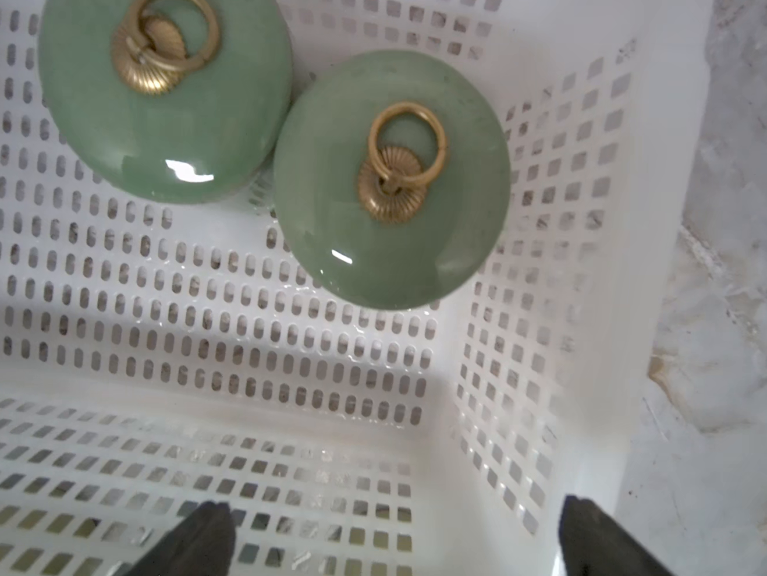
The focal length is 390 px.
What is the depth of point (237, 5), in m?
0.12
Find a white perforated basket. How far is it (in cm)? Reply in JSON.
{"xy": [106, 363], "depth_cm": 21.6}
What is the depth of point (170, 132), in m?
0.12
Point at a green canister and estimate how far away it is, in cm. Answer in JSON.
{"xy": [164, 38], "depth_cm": 11.3}
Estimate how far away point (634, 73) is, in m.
0.12
